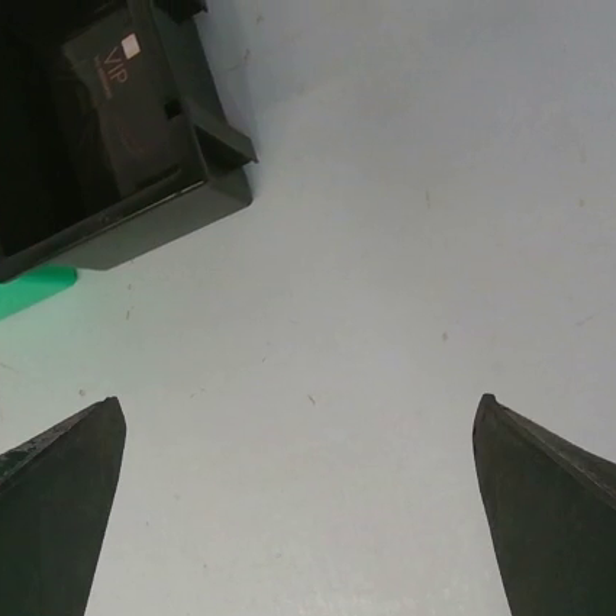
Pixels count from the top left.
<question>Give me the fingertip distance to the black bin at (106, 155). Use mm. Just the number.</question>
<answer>254</answer>
